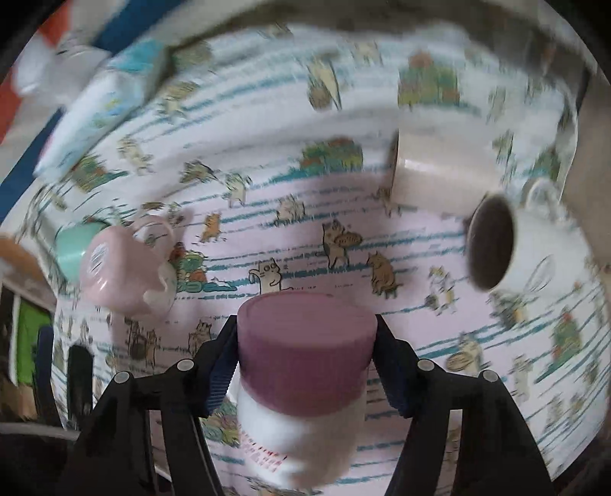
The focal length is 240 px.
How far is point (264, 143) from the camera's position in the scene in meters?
0.207

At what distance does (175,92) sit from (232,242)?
168mm

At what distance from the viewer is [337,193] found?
250mm

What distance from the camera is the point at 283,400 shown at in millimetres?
82

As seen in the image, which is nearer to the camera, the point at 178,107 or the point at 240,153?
the point at 178,107

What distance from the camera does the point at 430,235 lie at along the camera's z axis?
210mm

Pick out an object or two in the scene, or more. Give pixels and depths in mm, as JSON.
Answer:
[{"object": "purple-based white cup", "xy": [303, 377], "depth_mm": 81}]

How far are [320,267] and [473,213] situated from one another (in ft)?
0.535

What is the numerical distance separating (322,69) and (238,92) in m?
0.071

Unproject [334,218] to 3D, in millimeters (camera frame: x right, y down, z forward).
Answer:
(29, -40, 235)

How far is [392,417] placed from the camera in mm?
147

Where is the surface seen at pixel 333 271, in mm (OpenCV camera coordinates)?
(25, 13, 212)

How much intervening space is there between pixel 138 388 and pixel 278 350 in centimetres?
5.8

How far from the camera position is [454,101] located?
0.160m

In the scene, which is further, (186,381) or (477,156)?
(477,156)

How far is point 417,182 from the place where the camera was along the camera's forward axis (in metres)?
0.182

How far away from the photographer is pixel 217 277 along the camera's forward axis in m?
0.228

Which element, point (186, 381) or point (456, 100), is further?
point (456, 100)
